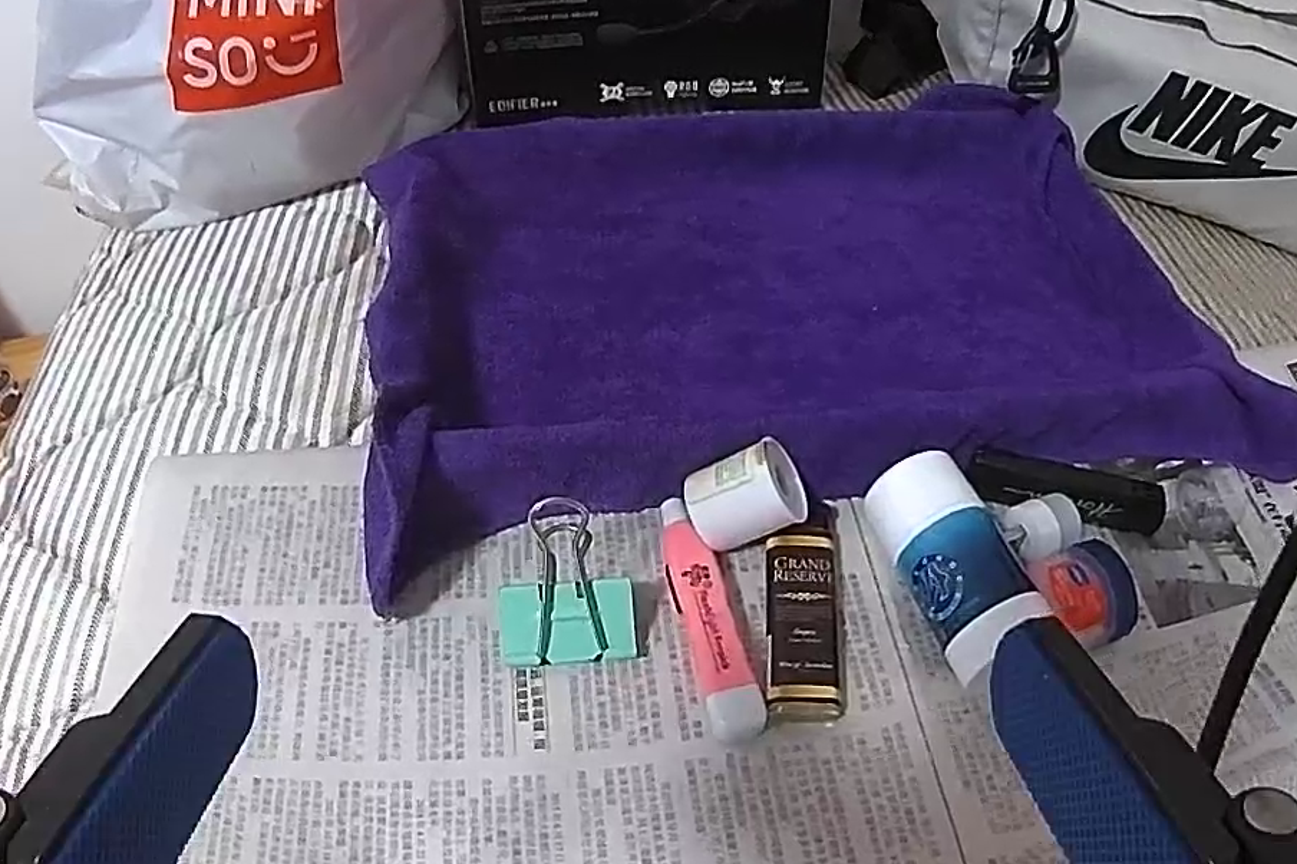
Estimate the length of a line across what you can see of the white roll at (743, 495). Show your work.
Actual size ≈ 2.9 cm
Edges: (726, 458), (764, 539)
Size in the image = √((764 - 726)² + (539 - 458)²) = 89 px
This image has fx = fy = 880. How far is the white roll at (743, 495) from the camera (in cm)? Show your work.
Distance from the camera = focal length × actual size / size in the image = 880 × 2.9 / 89 = 28.7 cm
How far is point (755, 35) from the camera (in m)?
0.479
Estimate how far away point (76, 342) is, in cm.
38.7
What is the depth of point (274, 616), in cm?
27.9
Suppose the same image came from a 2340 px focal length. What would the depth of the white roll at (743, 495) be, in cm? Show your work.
Distance from the camera = focal length × actual size / size in the image = 2340 × 2.9 / 89 = 76.2 cm
